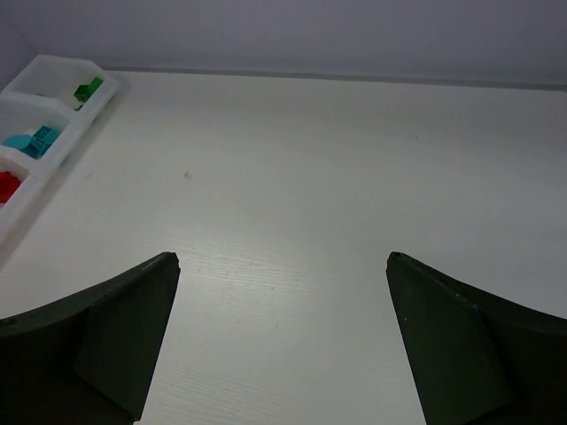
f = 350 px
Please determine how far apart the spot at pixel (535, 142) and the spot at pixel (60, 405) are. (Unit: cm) About 66.0 cm
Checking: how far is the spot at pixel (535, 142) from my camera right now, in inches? About 21.2 in
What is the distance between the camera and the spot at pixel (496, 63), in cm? About 60.7 cm
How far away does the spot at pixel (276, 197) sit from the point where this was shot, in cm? About 55.7 cm
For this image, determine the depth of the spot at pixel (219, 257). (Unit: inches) About 20.5 in
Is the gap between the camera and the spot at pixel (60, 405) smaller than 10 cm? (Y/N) Y
